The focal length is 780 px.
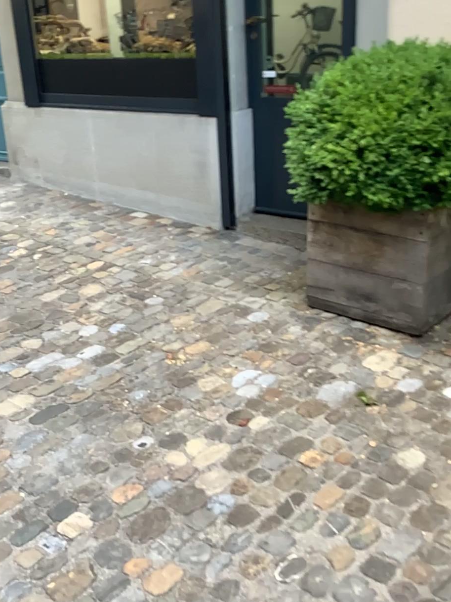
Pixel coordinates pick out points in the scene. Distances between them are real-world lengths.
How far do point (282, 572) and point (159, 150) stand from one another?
3.26m

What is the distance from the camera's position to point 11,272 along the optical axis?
4.09 metres

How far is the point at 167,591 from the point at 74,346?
1489 millimetres

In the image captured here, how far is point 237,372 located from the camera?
3053mm

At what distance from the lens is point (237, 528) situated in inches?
87.4

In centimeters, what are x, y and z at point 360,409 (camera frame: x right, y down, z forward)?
(48, 39, 279)

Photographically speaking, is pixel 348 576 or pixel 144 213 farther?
pixel 144 213

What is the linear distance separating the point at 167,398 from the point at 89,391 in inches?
12.1

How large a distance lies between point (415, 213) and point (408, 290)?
1.09 feet

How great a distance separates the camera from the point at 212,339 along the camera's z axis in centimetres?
333

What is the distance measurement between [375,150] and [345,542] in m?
1.51

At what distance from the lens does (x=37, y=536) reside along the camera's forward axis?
7.22ft

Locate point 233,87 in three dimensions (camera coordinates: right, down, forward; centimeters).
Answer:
(5, -121, 446)

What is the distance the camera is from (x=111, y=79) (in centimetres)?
499

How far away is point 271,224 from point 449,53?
68.5 inches

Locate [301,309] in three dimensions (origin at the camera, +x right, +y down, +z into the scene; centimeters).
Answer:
(34, 4, 357)

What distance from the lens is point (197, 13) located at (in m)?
4.39

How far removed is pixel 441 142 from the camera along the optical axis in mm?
2966

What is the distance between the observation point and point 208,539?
85.7 inches
